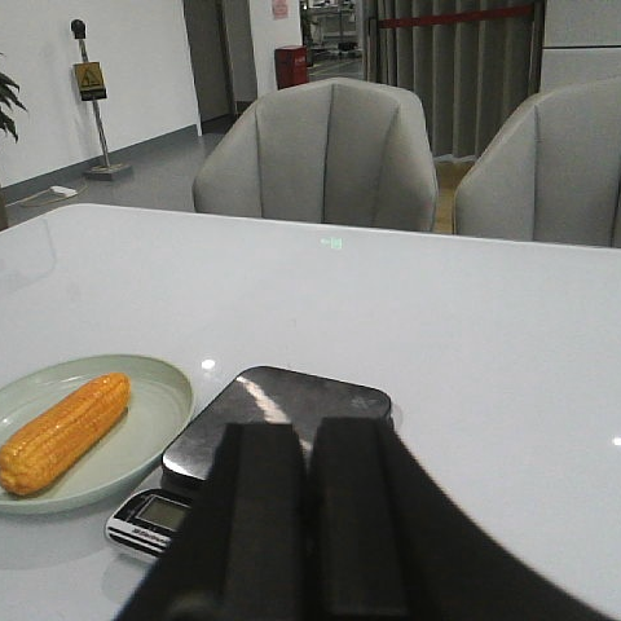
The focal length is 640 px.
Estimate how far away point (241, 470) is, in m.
0.092
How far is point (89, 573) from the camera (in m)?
0.418
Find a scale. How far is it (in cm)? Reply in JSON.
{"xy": [274, 395], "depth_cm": 51.6}
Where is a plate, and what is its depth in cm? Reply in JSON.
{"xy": [113, 466], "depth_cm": 49.7}
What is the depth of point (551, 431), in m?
0.511
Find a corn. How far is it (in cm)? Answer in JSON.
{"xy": [53, 440], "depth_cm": 48.2}
